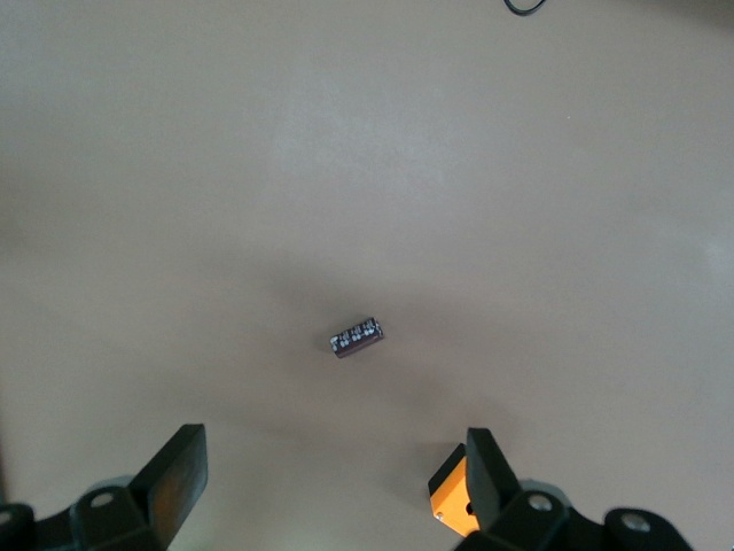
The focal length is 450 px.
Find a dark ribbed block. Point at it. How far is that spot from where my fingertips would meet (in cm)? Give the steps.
Where the fingertips would meet: at (340, 439), depth ≈ 16.4 cm
Dark ribbed block: at (357, 338), depth ≈ 54.4 cm
Ahead = object depth − fingertip depth = 54.4 − 16.4 = 38.0 cm
Right of the fingertips ≈ -0.5 cm
Down from the fingertips ≈ 1.4 cm
Straight-line distance = √(ahead² + right² + down²) = √(38.0² + (-0.5)² + 1.4²) = 38.0 cm
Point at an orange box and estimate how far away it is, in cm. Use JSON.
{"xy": [451, 499], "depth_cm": 53.6}
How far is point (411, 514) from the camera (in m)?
0.609
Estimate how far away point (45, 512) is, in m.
0.616
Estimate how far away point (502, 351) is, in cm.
57.0
